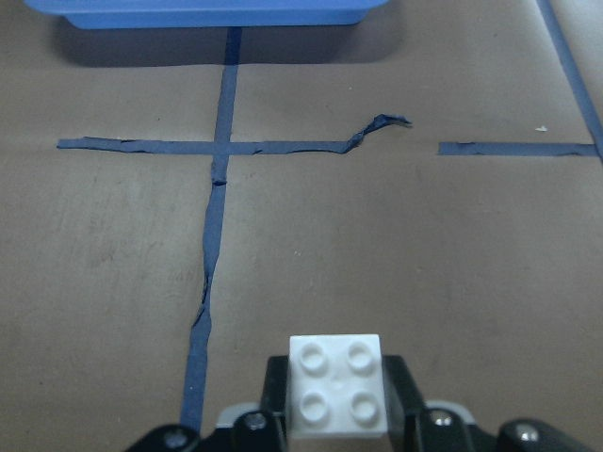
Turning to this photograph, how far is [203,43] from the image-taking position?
1.033 feet

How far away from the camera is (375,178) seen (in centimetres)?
26.2

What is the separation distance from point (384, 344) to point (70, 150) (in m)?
0.219

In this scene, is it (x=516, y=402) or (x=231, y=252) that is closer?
(x=516, y=402)

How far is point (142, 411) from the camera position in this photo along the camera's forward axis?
200 mm

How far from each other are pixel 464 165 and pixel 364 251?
87 mm

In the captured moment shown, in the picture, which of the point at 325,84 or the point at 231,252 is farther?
the point at 325,84

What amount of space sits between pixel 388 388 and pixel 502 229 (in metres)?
0.144

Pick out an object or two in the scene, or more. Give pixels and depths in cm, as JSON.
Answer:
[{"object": "white block", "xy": [336, 386], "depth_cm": 14.5}]

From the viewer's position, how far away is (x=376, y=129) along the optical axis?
0.279 m

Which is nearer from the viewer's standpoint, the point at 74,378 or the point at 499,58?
the point at 74,378

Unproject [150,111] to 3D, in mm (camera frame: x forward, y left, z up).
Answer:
(285, 100, 75)

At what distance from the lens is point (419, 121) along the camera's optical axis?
283 millimetres

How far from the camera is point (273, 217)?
0.817 feet

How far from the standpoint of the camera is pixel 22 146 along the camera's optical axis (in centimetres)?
27.1

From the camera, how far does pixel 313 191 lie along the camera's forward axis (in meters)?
0.257

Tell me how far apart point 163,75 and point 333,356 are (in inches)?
9.29

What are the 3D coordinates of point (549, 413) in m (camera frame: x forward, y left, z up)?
(0.201, -0.114, -0.087)
